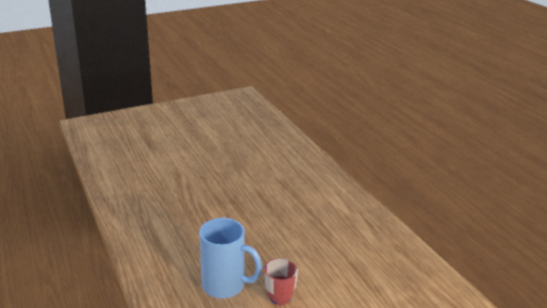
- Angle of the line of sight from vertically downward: 60°
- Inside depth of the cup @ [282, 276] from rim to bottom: 0.062 m
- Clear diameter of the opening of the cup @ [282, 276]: 0.051 m
